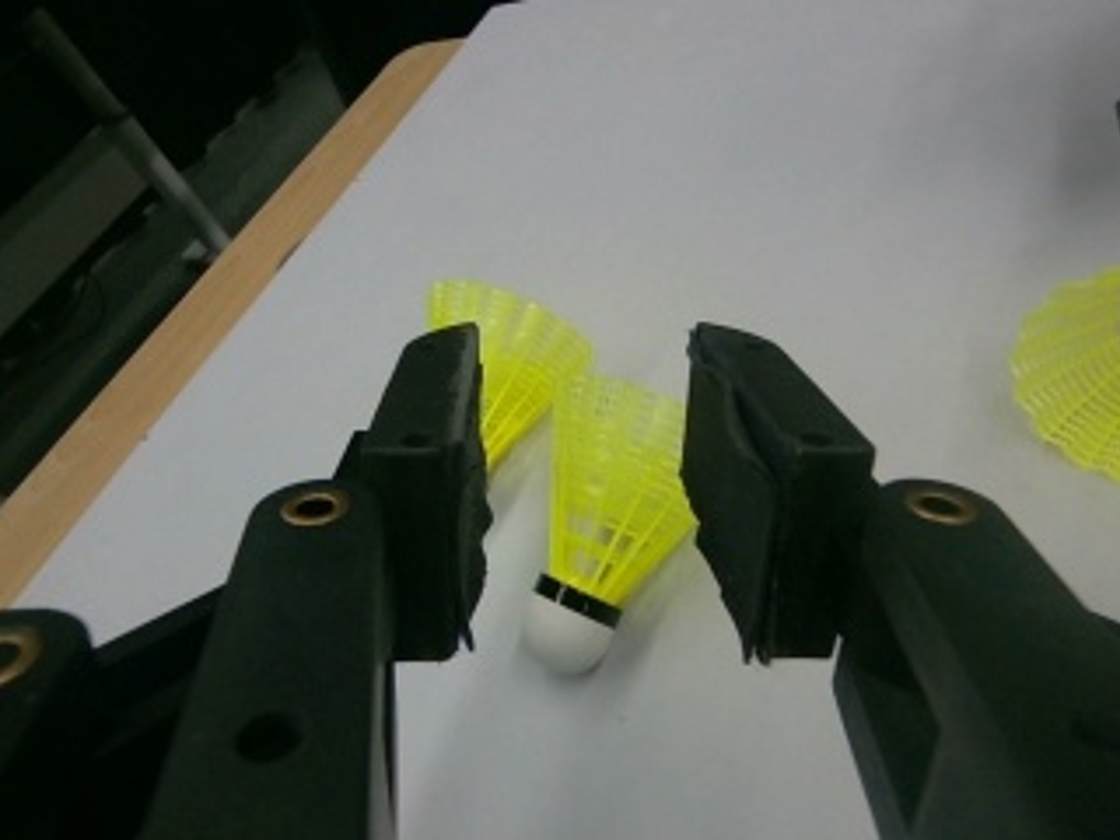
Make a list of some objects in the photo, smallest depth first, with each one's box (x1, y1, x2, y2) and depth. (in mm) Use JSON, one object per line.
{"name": "yellow shuttlecock", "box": [525, 374, 696, 672], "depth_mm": 211}
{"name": "yellow shuttlecock", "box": [427, 280, 595, 469], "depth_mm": 258}

